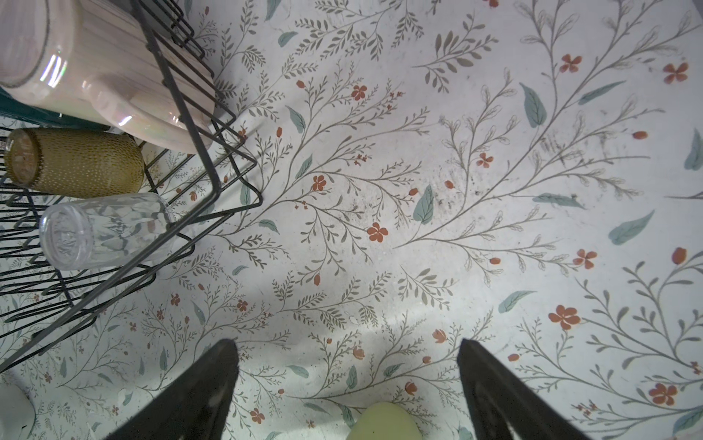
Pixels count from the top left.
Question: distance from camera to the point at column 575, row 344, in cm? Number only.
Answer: 19.8

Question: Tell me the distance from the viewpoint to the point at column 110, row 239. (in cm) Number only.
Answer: 22.6

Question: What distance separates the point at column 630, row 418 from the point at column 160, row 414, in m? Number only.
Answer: 0.311

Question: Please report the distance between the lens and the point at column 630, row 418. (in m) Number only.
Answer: 0.190

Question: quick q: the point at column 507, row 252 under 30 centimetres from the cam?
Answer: yes

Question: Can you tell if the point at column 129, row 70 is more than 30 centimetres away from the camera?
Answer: no

